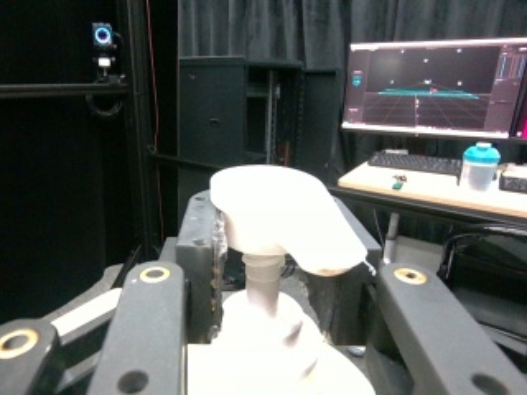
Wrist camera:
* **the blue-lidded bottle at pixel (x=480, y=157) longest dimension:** 135 mm
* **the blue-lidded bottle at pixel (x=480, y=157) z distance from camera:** 1012 mm
